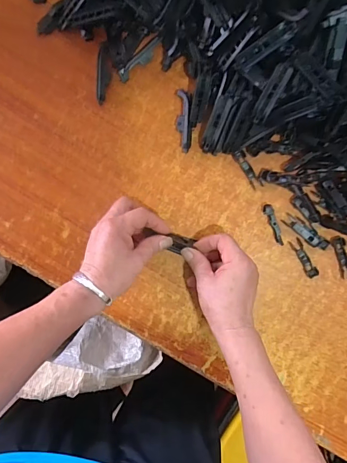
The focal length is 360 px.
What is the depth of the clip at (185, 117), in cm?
45.8
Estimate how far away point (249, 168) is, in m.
0.468
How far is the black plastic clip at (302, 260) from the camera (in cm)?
48.0
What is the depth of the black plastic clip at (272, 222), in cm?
47.5
